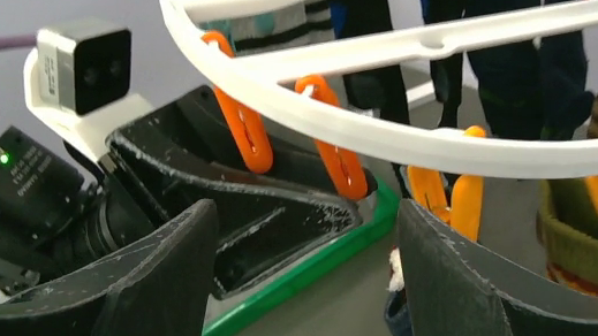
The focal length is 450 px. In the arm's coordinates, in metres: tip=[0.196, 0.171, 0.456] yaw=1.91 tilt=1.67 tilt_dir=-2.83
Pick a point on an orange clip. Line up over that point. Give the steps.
Orange clip: pixel (243, 121)
Spot straight below the gripper: below the picture
Gap right in the picture ≈ -0.034 m
Gap up in the picture ≈ 0.064 m
Picture right, in the arm's axes = (cos(yaw), sin(yaw)) = (cos(1.91), sin(1.91)) = (-0.333, 0.943)
Picture up, in the arm's axes = (-sin(yaw), cos(yaw)) = (-0.943, -0.333)
Move = gap right × picture right + gap up × picture up = -0.034 × (-0.333, 0.943) + 0.064 × (-0.943, -0.333) = (-0.049, -0.053) m
Target = tip + move = (0.196, 0.171) + (-0.049, -0.053) = (0.147, 0.118) m
Length of the move = √((-0.049)² + (-0.053)²) = 0.072 m
Lined up before the move (within 0.02 m)? 0.072 ≥ 0.02, so no
